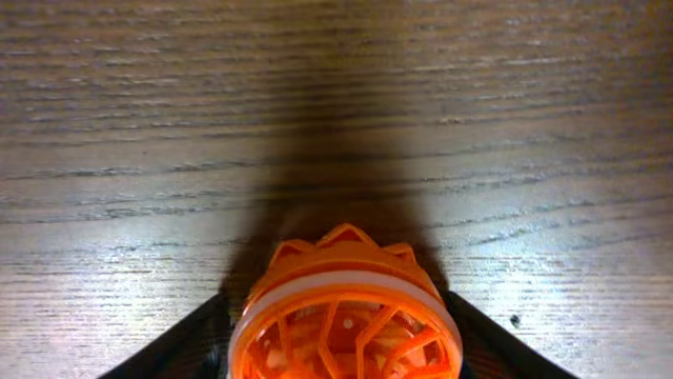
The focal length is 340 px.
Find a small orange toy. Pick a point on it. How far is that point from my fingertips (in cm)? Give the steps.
Where the fingertips would meet: at (334, 311), depth ~ 9.5 cm
Small orange toy: at (347, 319), depth ~ 7.3 cm
Ahead = object depth - fingertip depth = 7.3 - 9.5 = -2.2 cm
Right of the fingertips ~ 0.3 cm
Down from the fingertips ~ -0.6 cm
Straight-line distance = sqrt(ahead**2 + right**2 + down**2) = sqrt((-2.2)**2 + 0.3**2 + (-0.6)**2) = 2.3 cm
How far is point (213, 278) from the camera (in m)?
0.09
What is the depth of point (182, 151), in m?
0.08
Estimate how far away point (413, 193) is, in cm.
8.4
